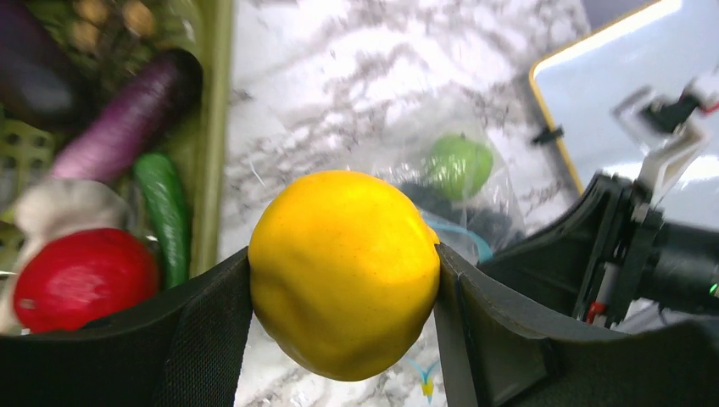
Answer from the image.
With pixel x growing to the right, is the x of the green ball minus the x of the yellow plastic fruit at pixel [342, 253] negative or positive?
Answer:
positive
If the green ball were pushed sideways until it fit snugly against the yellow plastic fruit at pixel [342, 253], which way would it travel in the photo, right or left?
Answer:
left
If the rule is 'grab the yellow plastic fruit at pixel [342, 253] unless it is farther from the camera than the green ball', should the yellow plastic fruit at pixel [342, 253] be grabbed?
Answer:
yes
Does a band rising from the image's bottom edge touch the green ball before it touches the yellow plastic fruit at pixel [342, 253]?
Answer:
no
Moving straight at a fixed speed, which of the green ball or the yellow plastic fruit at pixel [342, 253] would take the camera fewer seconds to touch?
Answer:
the yellow plastic fruit
